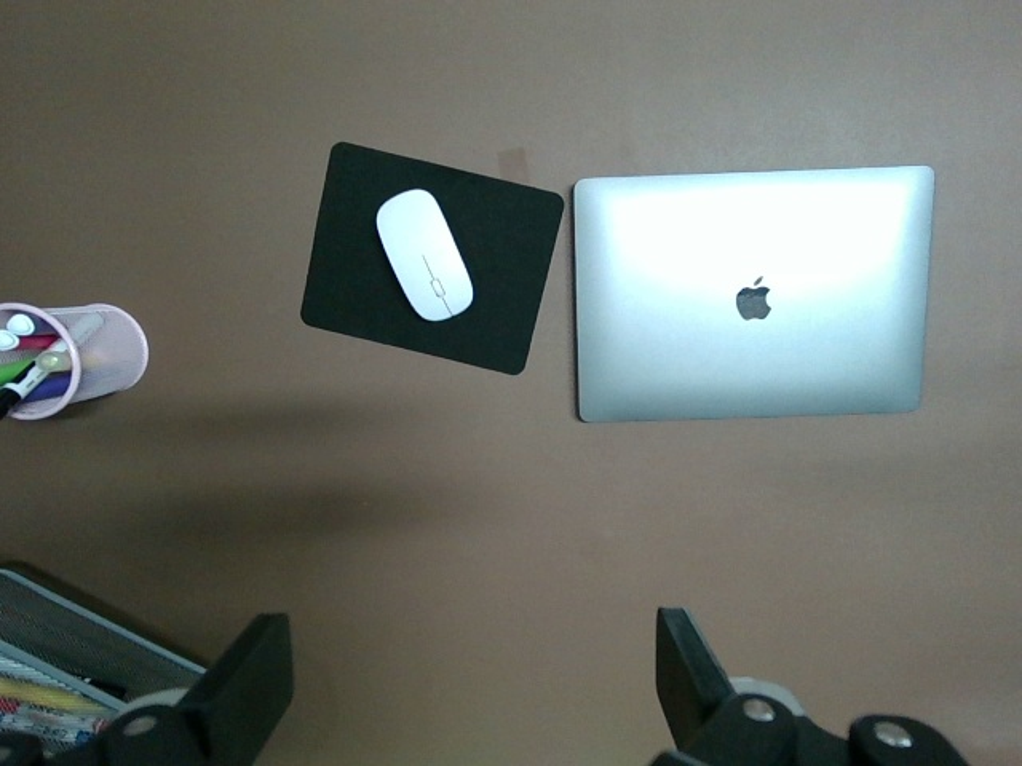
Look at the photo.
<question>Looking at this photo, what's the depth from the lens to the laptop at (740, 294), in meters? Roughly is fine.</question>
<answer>0.53</answer>
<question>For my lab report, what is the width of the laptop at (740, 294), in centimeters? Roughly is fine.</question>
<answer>21</answer>
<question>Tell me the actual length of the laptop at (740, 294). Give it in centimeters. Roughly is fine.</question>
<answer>30</answer>
